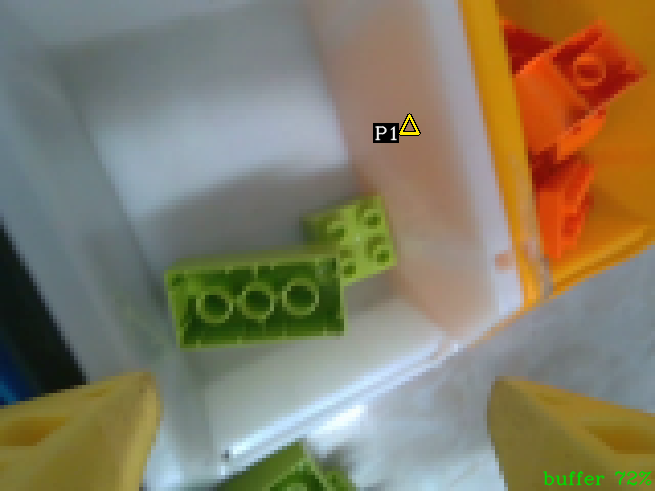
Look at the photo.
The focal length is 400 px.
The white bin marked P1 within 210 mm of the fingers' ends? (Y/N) Y
